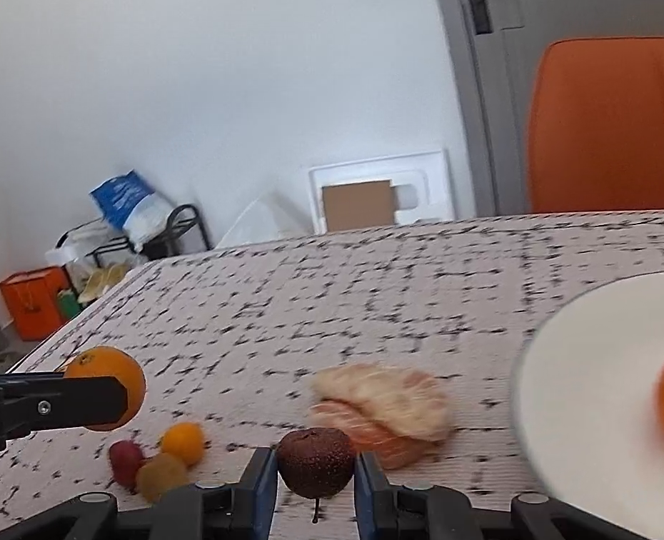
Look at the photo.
### Now determine: the dark brown-red fruit near x=315, y=461 or the red fruit near x=126, y=461, which is farther from the camera?
red fruit

### Along the viewing direction, how far away is the peeled citrus near x=380, y=408 in centimetres? Number only.
24

### How far from the camera would you say the white plate near x=625, y=318 is in centimetres? Number only.
25

### What depth does the camera see pixel x=96, y=436 at in centimetres? Number only.
30

### Distance of pixel x=231, y=119 from the lens in centimetres? Number only.
181

### Hey, which is nearer the camera, pixel x=173, y=243 or pixel x=14, y=323?
pixel x=173, y=243

### Tell me how far into the scene pixel x=211, y=100 sits, measured from the camera. In centimetres, please. Number only.
180

